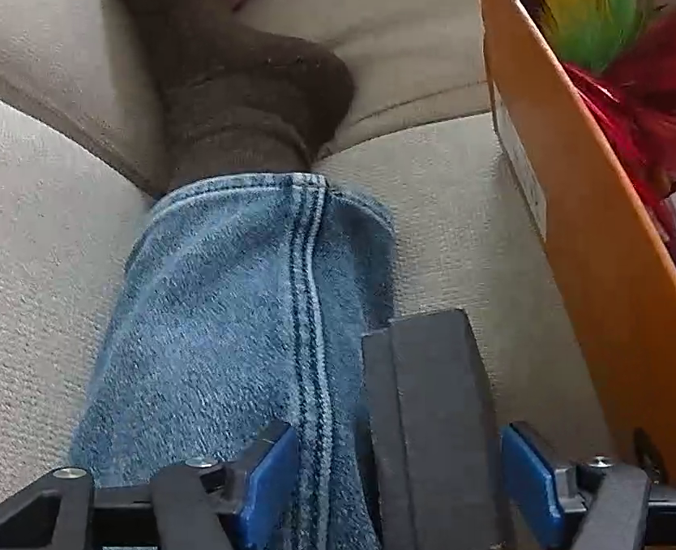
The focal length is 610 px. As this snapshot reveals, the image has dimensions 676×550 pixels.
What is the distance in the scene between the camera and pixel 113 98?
0.326 metres

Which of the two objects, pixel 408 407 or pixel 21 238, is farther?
pixel 21 238

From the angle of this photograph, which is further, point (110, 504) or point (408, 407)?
point (408, 407)

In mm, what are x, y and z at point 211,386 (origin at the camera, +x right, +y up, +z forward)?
(-36, -31, 168)

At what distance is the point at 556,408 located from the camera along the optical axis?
222 millimetres

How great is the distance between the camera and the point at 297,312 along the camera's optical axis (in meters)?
0.203

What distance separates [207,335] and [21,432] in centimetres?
9.0

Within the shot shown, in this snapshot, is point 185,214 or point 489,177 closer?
point 185,214

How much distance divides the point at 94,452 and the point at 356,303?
4.47 inches

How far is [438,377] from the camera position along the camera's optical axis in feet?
0.547

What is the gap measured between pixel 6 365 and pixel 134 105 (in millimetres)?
184

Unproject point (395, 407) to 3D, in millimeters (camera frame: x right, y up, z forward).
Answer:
(16, -37, 167)

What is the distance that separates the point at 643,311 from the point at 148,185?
277 millimetres

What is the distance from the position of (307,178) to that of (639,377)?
15.9cm

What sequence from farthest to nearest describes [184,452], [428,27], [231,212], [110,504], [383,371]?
[428,27]
[231,212]
[383,371]
[184,452]
[110,504]

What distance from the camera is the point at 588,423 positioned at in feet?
0.707

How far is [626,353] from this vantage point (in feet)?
0.525

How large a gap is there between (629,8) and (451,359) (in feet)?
0.465

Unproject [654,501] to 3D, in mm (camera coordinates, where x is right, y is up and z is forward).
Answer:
(50, -37, 84)

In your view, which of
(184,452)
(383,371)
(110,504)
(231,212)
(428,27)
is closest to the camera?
(110,504)

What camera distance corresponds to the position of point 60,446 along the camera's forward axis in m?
0.214

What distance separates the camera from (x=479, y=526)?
0.143m

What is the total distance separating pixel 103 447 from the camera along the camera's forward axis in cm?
16.3
